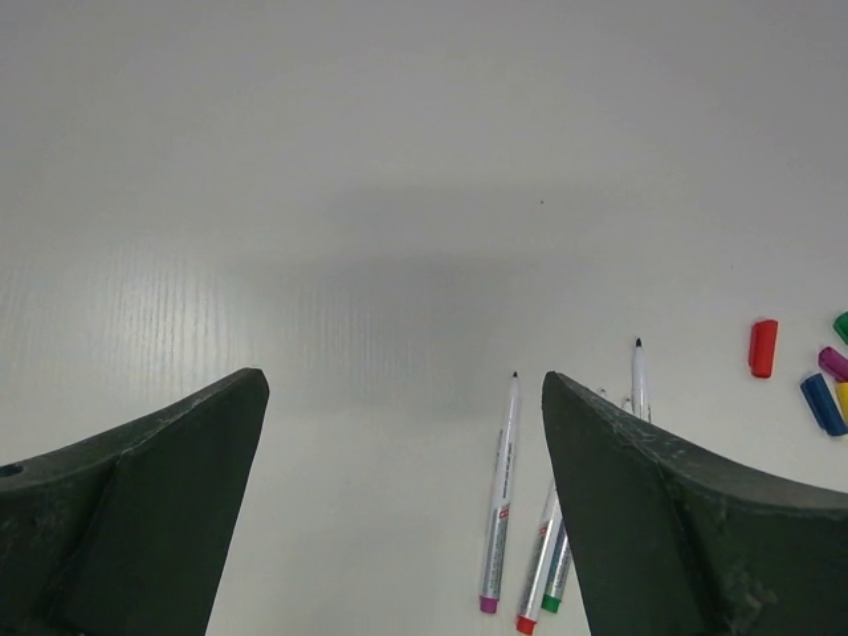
Which direction would be a mistaken instruction for sliding from the magenta cap at (831, 361) over to the magenta-ended pen at (508, 444) in this image, left or right?
=> right
If the right side of the image is trimmed away right up to the gripper, is the magenta cap at (831, 361) removed?
=> yes
